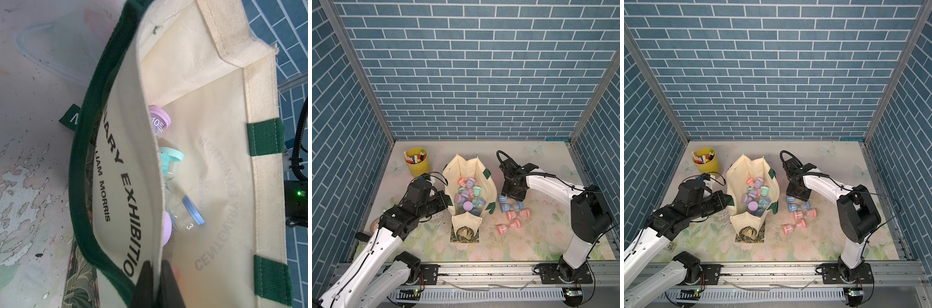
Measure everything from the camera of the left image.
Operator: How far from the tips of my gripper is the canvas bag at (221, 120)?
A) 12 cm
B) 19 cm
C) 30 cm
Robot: B
